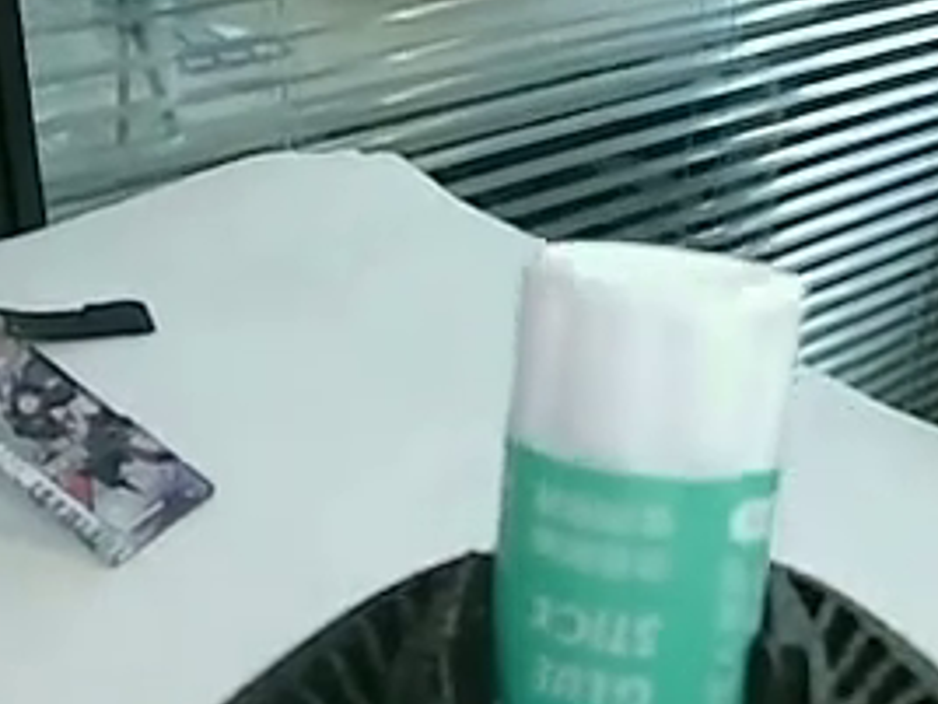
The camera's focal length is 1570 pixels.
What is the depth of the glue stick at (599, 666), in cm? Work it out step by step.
Actual size ≈ 2.0 cm
Opposite edges: (497, 655), (744, 683)
Apparent size = √((744 − 497)² + (683 − 655)²) = 249 px
Depth = focal length × actual size ÷ apparent size = 1570 × 2.0 ÷ 249 = 12.6 cm
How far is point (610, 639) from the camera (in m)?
0.124
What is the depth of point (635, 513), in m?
0.123
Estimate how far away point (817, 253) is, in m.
1.165
